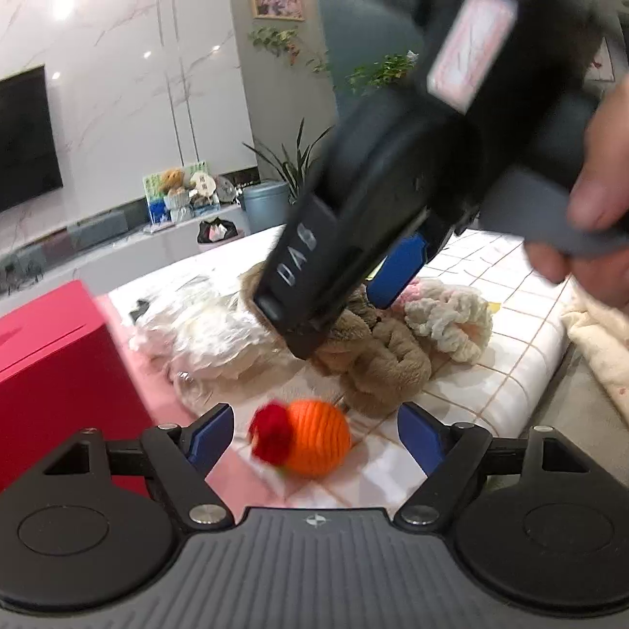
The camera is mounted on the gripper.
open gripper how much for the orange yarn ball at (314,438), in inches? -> Approx. 2.1 inches
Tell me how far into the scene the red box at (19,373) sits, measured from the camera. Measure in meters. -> Approx. 0.099 meters
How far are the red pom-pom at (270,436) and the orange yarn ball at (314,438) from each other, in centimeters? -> Approx. 2.1 centimeters
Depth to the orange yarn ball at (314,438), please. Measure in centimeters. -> Approx. 17.0 centimeters
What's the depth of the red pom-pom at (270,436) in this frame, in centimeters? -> Approx. 17.0 centimeters
